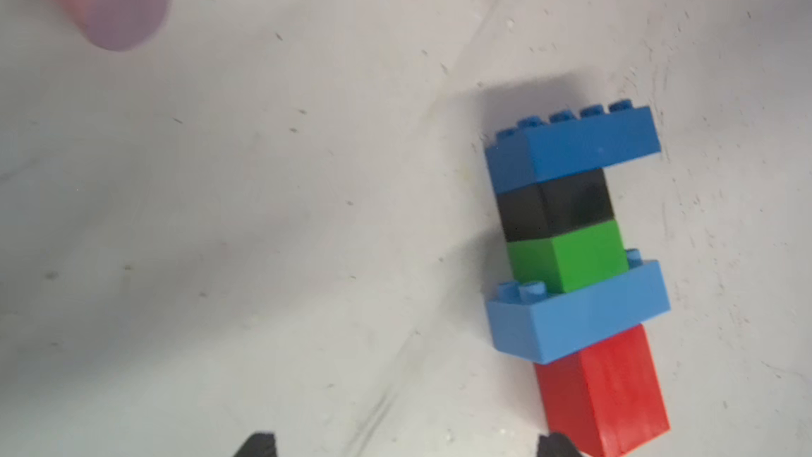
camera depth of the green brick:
18cm.
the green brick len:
5cm.
